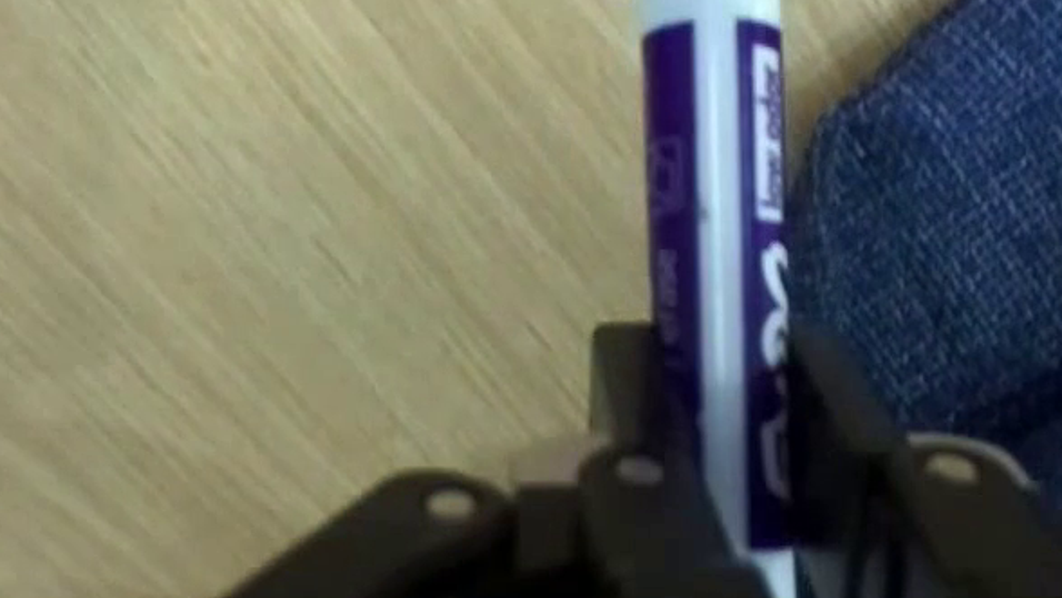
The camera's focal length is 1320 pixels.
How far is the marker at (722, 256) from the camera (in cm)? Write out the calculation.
Actual size ≈ 1.6 cm
Edges: (651, 259), (786, 255)
Apparent size = √((786 - 651)² + (259 - 255)²) = 135 px
Distance = focal length × actual size / apparent size = 1320 × 1.6 / 135 = 15.6 cm
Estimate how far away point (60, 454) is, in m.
0.295
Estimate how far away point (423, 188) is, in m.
0.280
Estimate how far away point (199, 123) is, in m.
0.274
